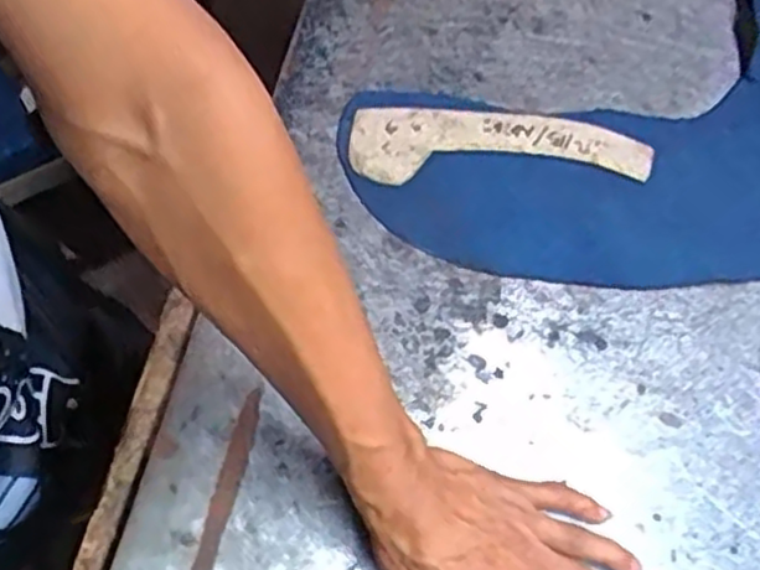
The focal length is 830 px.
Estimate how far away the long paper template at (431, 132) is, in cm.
57.0
